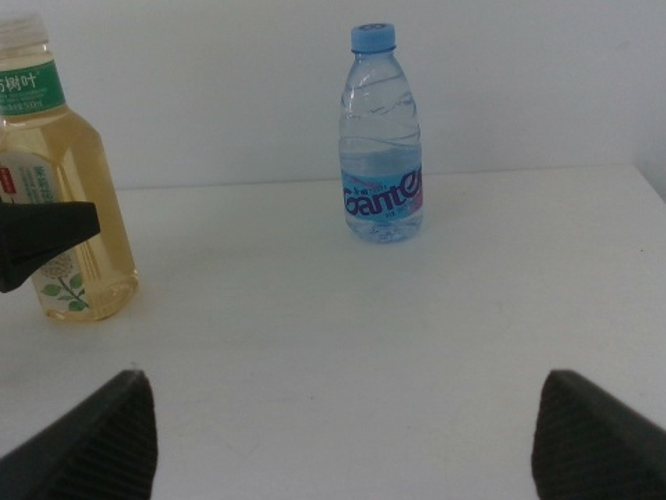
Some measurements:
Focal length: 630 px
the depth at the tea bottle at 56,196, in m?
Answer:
0.399
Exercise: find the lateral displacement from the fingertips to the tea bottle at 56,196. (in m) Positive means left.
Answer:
+0.170
